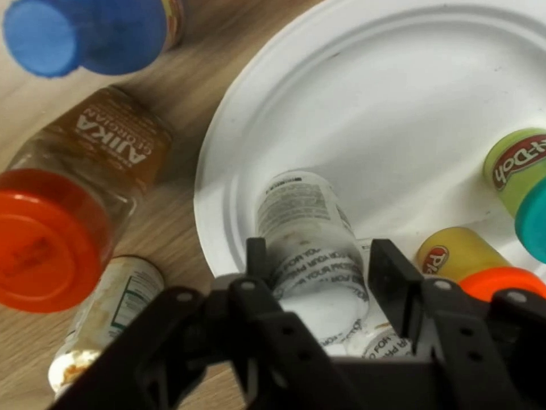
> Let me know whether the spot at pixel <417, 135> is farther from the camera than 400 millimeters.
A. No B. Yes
A
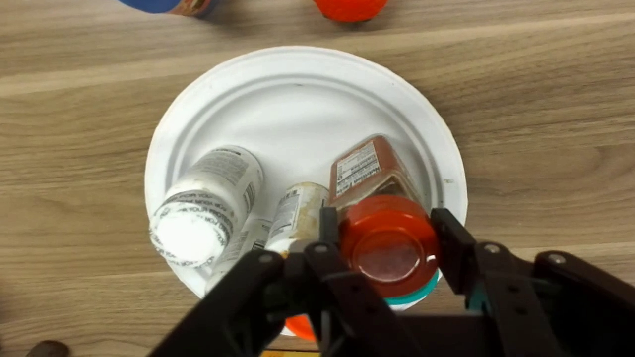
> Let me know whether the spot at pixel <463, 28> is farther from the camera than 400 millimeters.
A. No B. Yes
A
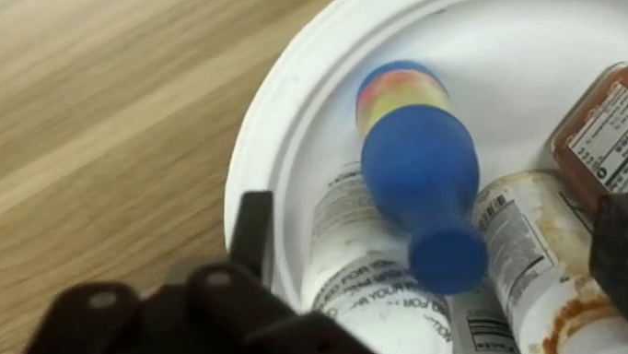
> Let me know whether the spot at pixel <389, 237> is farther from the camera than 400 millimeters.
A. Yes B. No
B
